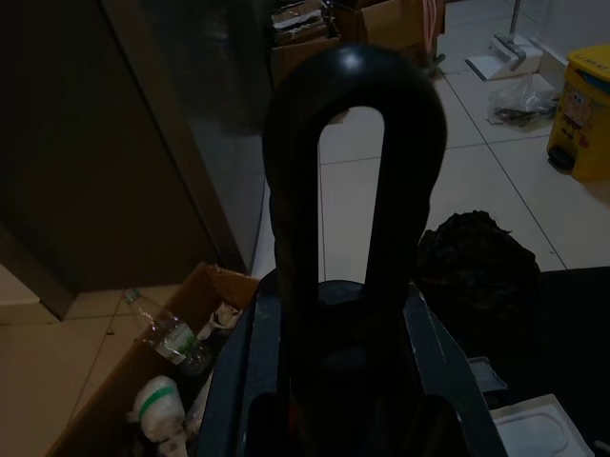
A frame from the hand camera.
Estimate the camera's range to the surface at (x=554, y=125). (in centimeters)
97.5
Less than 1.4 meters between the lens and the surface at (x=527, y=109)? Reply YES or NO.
YES
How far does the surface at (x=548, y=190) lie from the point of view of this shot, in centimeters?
92.1
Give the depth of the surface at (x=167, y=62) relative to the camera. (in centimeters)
55.1
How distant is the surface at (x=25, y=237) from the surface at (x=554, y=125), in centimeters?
128.0
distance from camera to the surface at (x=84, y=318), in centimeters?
85.6
